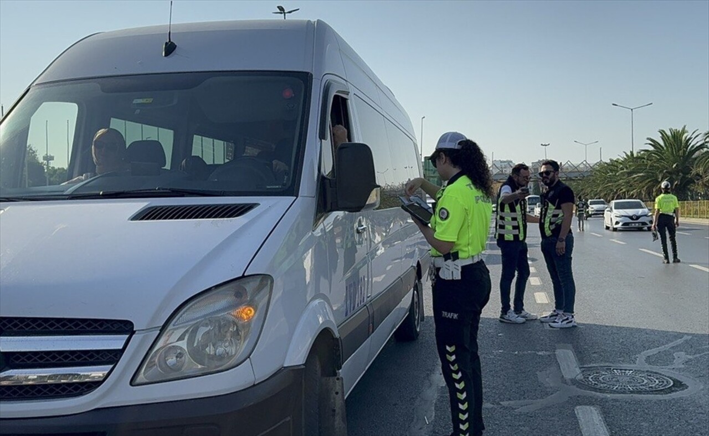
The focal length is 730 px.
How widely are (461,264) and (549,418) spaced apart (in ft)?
5.23

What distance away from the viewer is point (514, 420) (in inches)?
209

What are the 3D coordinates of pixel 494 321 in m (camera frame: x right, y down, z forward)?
(1.78, 1.31, 9.34)

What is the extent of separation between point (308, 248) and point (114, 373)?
115 cm

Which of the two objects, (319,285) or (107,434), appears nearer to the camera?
(107,434)

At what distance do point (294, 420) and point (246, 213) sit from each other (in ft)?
3.12

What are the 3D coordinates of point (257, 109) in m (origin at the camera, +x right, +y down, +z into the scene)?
(-0.55, -0.61, 4.13)

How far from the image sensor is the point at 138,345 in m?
2.73

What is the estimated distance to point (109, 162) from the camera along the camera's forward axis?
4055 mm

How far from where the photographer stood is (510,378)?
6.50 meters

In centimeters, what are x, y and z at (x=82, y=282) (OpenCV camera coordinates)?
(-106, 25, 286)

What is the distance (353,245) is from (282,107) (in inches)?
38.0

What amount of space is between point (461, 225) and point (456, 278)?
337mm

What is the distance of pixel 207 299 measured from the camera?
2850 millimetres

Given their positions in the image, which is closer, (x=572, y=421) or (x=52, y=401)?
(x=52, y=401)

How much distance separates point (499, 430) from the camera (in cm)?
511

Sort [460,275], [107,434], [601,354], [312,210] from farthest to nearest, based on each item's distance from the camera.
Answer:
[601,354] > [460,275] > [312,210] > [107,434]

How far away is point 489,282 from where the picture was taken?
15.7ft

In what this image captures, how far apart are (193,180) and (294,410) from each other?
1382mm

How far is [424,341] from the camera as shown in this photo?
27.2 ft

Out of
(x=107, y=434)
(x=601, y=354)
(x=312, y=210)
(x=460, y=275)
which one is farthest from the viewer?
(x=601, y=354)

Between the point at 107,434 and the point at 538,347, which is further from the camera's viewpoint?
the point at 538,347

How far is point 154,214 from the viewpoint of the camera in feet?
11.1
